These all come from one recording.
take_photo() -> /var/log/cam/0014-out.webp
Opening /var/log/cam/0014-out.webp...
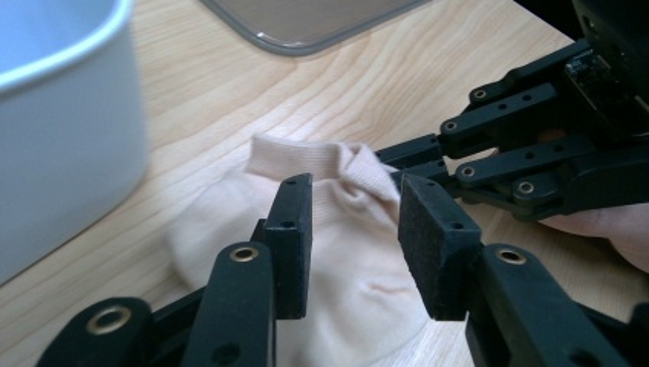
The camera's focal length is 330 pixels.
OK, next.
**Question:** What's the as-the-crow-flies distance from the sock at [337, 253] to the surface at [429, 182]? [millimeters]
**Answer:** 47

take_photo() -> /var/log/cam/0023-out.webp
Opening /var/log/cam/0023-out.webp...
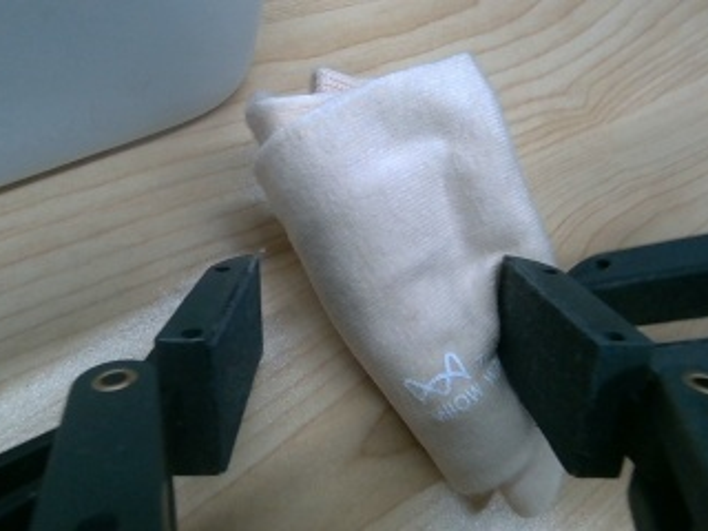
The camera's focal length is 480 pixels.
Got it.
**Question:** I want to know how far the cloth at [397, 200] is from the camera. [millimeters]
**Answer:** 96

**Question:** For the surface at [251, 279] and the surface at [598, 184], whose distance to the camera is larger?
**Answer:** surface at [598, 184]

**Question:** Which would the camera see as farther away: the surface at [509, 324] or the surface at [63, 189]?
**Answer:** surface at [63, 189]

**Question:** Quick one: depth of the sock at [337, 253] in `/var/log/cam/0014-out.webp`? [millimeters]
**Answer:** 120

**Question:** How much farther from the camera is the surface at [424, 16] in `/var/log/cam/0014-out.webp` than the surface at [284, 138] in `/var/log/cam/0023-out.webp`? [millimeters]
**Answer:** 218

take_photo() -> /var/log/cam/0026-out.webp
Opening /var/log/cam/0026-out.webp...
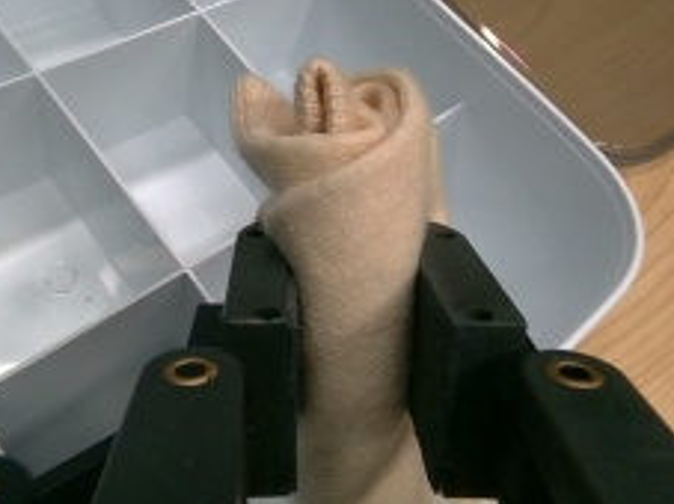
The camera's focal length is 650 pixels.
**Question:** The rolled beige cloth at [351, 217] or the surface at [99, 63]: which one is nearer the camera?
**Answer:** rolled beige cloth at [351, 217]

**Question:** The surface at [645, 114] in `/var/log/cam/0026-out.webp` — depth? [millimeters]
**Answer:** 350

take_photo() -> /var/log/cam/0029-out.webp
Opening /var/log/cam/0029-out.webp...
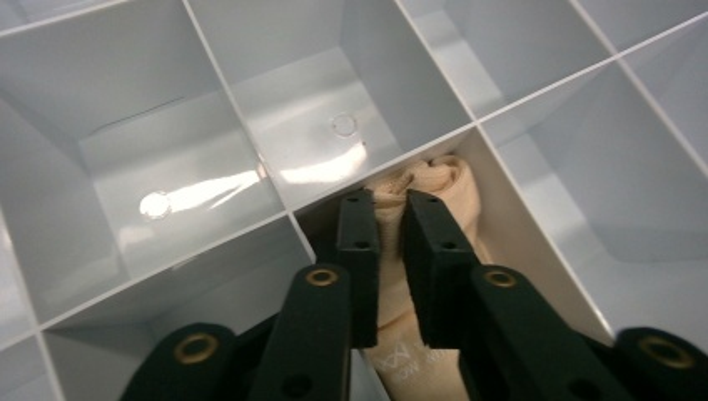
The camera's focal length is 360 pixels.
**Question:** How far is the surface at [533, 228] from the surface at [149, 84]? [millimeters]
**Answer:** 145

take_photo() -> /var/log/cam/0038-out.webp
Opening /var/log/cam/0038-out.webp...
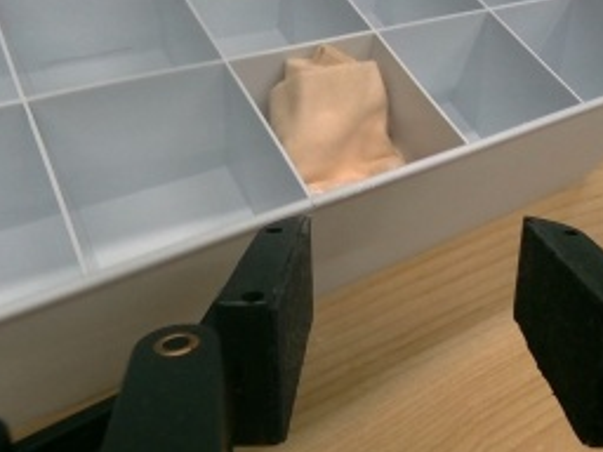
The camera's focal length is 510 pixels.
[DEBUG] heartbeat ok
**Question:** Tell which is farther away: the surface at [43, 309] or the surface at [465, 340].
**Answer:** surface at [465, 340]

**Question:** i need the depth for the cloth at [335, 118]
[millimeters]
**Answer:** 186

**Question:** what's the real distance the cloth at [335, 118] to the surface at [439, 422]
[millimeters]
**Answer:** 114

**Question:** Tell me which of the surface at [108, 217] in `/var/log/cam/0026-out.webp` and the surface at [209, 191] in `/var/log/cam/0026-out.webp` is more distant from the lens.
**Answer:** surface at [209, 191] in `/var/log/cam/0026-out.webp`

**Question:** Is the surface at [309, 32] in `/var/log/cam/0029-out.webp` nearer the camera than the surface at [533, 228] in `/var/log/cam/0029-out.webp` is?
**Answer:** nope

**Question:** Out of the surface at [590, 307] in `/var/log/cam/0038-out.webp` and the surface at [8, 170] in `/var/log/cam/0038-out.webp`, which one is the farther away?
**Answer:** surface at [8, 170] in `/var/log/cam/0038-out.webp`

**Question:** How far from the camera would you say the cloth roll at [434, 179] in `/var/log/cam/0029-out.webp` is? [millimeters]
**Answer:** 97

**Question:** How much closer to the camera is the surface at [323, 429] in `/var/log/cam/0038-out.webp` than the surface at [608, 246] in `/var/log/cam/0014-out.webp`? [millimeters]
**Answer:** 39

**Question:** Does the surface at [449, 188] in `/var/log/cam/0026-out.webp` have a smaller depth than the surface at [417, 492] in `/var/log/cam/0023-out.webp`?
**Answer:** nope

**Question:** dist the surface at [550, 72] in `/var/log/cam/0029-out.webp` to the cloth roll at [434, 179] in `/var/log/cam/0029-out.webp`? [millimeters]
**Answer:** 91

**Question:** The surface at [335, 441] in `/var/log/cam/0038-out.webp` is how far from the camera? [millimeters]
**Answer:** 169

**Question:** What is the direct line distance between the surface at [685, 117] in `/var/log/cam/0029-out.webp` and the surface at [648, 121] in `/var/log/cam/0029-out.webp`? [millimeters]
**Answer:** 64

